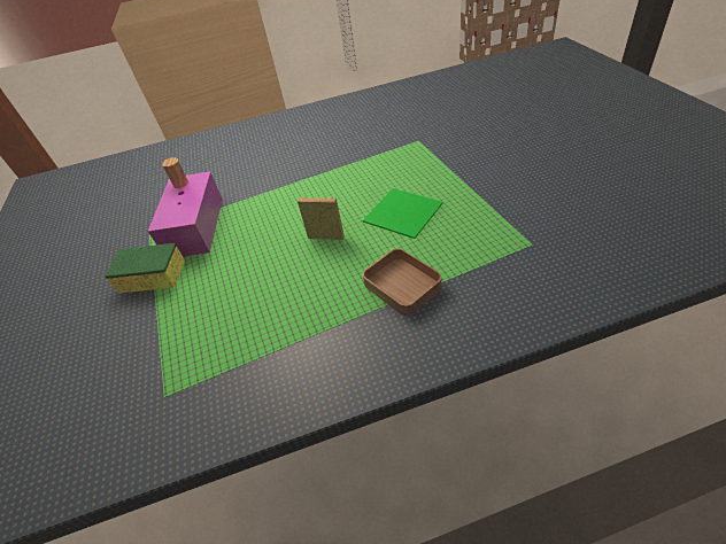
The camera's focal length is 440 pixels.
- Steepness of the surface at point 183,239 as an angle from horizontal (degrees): 90
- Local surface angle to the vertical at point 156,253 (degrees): 90
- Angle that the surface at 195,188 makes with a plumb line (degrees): 90
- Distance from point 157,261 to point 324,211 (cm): 26.2
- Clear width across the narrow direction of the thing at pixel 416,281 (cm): 7.2
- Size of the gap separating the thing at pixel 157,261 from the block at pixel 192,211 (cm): 0.8
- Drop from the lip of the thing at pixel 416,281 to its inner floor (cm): 1.9
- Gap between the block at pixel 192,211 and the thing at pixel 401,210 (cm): 25.7
